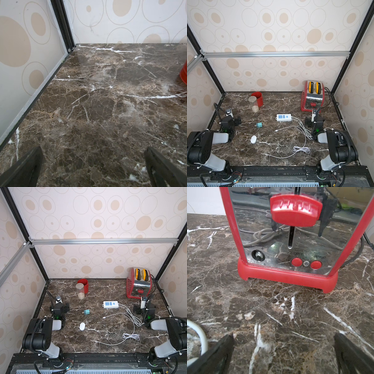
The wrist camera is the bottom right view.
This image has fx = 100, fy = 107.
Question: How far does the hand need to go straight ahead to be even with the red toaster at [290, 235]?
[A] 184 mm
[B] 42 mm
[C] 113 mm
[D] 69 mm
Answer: [D] 69 mm

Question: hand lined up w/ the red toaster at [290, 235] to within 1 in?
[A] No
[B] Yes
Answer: [A] No

